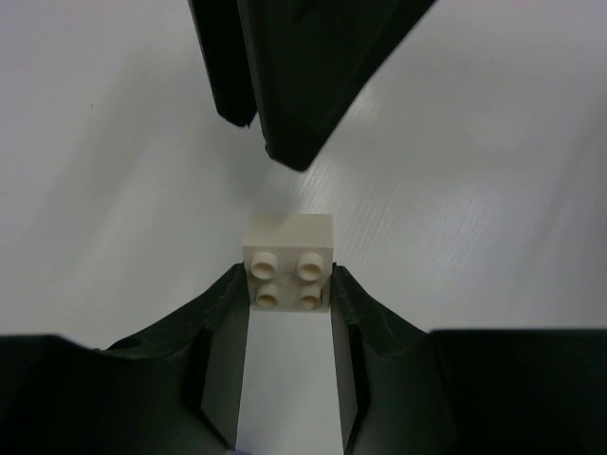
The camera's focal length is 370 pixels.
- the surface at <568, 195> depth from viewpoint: 355 mm
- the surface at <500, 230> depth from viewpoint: 346 mm
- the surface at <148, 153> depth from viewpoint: 317 mm
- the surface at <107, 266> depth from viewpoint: 310 mm
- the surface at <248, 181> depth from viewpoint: 325 mm
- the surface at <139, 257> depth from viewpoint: 313 mm
